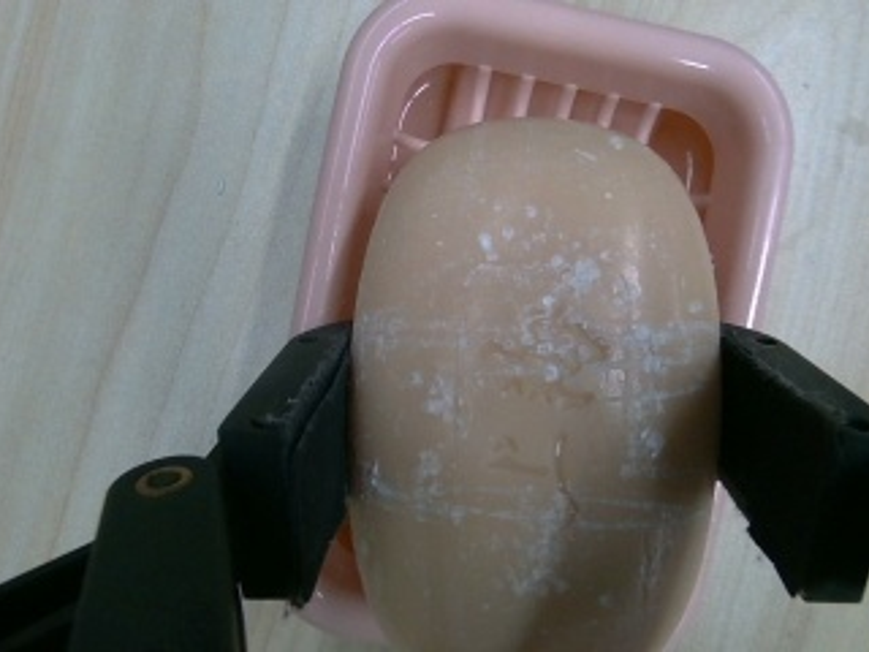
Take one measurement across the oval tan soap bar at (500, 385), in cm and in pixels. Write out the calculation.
True span ≈ 5.1 cm
Edge pixels: (354, 385), (718, 385)
Apparent span = 718 - 354 = 364 px
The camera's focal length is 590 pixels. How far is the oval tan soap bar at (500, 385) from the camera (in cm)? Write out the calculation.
Depth = focal length · true span / apparent span = 590 · 5.1 / 364 = 8.3 cm
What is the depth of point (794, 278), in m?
0.14
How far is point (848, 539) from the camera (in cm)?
6.9
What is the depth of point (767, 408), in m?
0.08
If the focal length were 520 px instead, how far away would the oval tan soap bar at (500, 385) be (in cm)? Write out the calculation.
Depth = focal length · true span / apparent span = 520 · 5.1 / 364 = 7.3 cm
